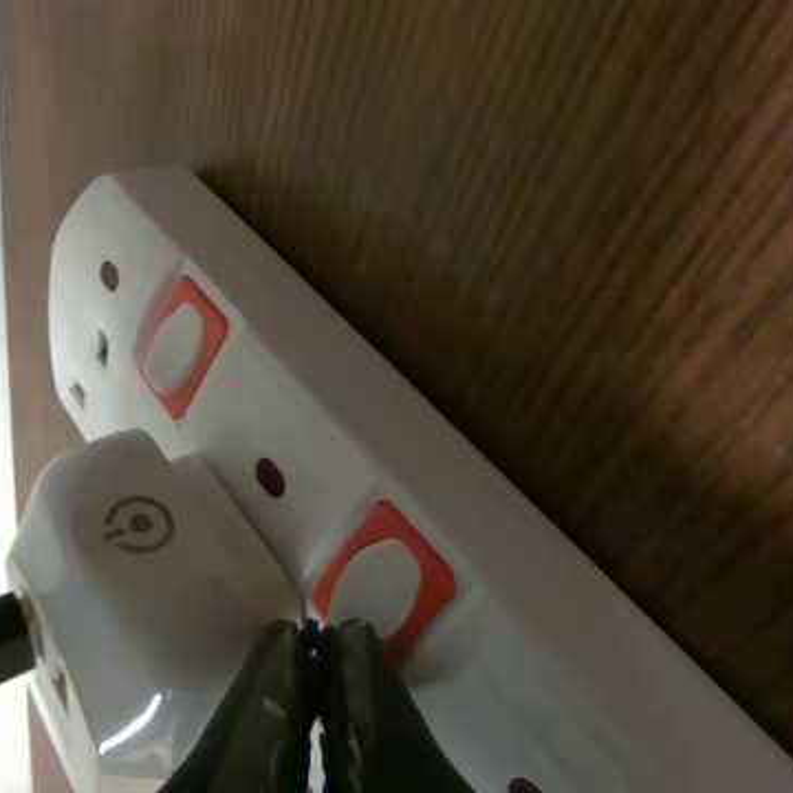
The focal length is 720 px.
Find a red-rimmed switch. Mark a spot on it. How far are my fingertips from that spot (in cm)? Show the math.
Where the fingertips would meet: at (305, 656), depth ≈ 9.5 cm
Red-rimmed switch: at (388, 580), depth ≈ 9.6 cm
Ahead = object depth - fingertip depth = 9.6 - 9.5 = 0.1 cm
Right of the fingertips ≈ 1.1 cm
Down from the fingertips ≈ -1.0 cm
Distance = sqrt(ahead^2 + right^2 + down^2) = sqrt(0.1^2 + 1.1^2 + (-1.0)^2) = 1.5 cm
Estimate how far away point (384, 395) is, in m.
0.11
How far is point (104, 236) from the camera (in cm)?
13.6
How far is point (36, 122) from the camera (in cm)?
21.1
